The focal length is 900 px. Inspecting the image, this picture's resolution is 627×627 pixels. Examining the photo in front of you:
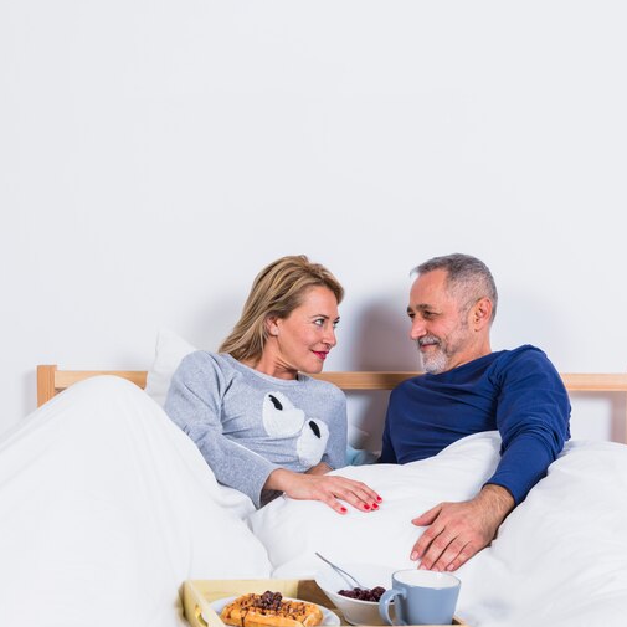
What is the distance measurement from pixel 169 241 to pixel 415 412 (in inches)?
26.8

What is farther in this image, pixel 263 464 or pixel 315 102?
pixel 315 102

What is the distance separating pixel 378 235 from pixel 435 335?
35cm

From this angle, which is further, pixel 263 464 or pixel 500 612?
pixel 263 464

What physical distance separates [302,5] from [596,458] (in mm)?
1278

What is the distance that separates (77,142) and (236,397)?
0.72 metres

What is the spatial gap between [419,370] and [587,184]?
59 centimetres

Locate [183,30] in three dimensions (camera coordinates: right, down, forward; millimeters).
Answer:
(-300, -651, 2064)

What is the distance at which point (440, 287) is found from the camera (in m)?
1.84

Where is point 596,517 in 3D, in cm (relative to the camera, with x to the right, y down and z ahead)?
(36, 26, 115)

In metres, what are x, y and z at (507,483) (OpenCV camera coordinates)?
(0.29, 0.25, 1.35)

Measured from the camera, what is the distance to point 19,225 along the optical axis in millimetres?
2030

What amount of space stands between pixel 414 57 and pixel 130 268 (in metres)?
0.82

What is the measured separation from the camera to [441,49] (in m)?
2.11

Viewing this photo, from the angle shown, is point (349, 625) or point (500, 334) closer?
point (349, 625)

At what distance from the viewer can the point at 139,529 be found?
1.09m

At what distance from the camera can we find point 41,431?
109 centimetres

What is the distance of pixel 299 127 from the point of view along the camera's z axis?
6.81 ft

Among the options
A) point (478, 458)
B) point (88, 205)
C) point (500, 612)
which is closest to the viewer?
point (500, 612)

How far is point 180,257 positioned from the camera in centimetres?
205

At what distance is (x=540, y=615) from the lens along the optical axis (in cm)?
103

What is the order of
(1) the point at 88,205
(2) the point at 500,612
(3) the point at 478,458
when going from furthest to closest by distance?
(1) the point at 88,205 → (3) the point at 478,458 → (2) the point at 500,612

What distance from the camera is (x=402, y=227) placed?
6.85 feet
